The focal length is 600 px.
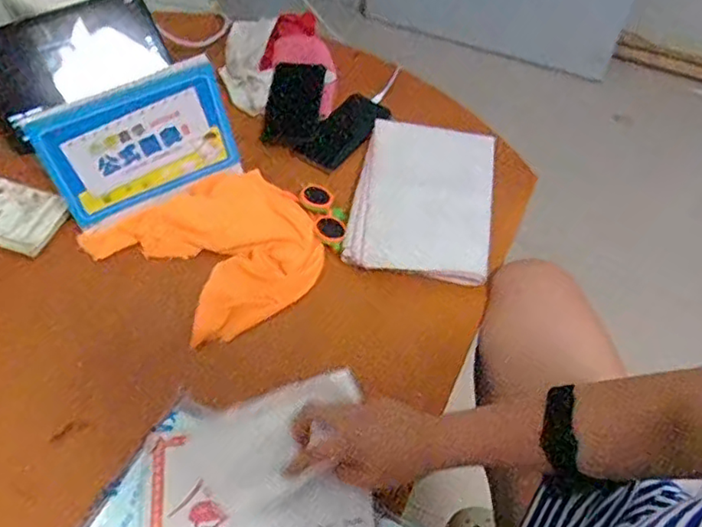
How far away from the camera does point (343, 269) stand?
0.726 m

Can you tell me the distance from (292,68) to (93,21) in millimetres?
271

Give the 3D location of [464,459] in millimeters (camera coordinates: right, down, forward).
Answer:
(99, 172, 523)

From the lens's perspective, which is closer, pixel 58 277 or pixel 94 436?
pixel 94 436

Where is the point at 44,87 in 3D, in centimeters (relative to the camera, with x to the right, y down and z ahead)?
(-40.8, -23.4, 83.9)

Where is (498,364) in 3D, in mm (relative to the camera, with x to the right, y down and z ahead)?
(175, 119, 704)

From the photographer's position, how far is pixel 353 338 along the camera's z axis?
71.8cm

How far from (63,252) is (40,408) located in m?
0.185

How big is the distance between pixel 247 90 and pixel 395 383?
471 millimetres

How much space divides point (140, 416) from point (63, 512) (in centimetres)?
11.2

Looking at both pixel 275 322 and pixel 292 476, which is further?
pixel 275 322

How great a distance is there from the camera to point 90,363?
696mm

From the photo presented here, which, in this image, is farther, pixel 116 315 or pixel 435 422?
pixel 116 315

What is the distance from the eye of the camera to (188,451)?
582 mm

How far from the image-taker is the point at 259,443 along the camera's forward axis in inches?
23.02

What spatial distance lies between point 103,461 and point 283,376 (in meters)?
0.202

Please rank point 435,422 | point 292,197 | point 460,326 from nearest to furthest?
point 435,422 < point 460,326 < point 292,197

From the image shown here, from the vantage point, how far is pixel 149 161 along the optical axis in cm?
73.6

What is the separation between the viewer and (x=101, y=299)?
2.380 feet

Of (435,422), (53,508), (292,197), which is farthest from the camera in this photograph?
(292,197)

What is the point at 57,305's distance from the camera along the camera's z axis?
28.32 inches

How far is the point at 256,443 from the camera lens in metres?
0.585

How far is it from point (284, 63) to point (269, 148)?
0.148 metres
